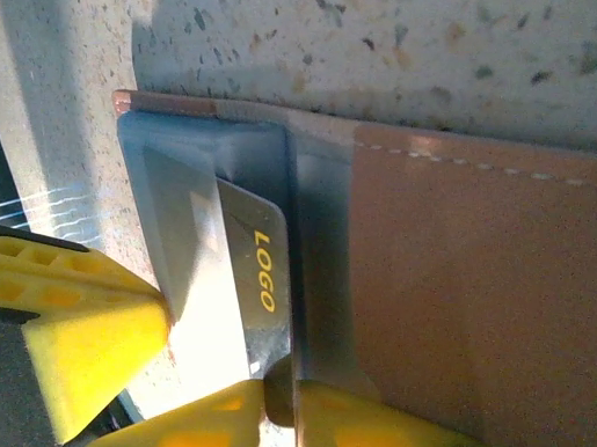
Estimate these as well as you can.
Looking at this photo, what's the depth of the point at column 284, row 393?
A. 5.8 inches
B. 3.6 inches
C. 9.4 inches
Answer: B
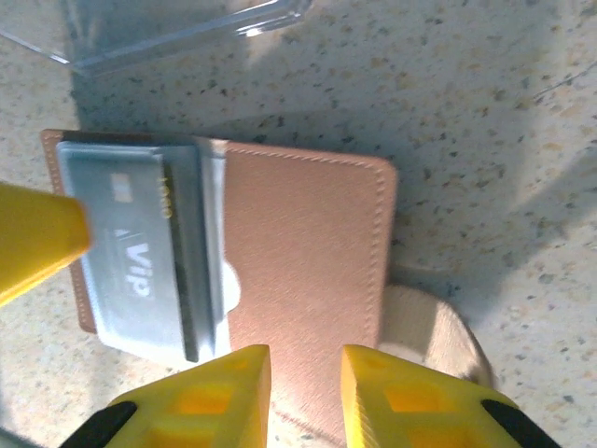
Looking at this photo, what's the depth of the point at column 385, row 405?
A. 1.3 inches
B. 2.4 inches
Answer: B
